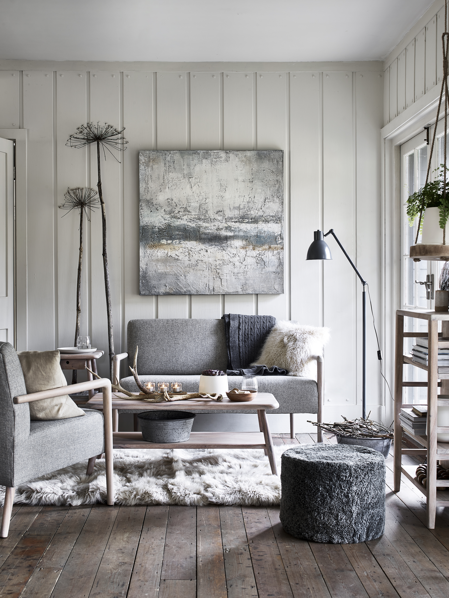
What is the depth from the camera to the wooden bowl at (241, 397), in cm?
283.8
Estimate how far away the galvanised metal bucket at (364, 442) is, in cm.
330.9
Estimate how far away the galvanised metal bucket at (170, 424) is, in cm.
282.8
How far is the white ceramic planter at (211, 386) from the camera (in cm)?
297.3
